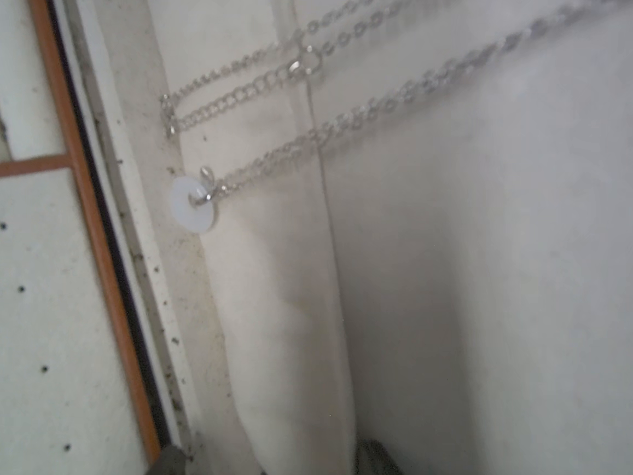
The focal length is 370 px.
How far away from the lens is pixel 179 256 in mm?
102

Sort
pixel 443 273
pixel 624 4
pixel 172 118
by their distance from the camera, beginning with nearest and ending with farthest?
pixel 624 4
pixel 443 273
pixel 172 118

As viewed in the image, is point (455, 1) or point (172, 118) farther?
point (172, 118)

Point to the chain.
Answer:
(375, 114)

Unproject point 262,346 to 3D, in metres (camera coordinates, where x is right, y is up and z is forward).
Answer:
(-0.016, -0.029, 0.103)

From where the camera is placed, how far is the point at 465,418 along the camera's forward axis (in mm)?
84

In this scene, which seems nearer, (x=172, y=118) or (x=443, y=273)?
(x=443, y=273)

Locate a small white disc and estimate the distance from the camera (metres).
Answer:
(195, 203), 0.101 metres

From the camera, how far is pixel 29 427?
0.262 ft

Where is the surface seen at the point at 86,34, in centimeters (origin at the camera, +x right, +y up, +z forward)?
(-6.1, 5.0, 9.1)

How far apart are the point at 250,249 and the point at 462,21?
6.6 centimetres

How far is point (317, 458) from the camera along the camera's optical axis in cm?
10.1

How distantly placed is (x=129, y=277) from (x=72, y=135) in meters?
0.038

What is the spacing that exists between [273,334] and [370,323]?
28 millimetres

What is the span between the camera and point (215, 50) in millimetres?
92

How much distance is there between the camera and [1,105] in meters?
0.081

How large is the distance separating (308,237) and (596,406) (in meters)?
0.062

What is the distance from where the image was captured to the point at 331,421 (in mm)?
97

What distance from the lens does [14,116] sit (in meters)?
0.083
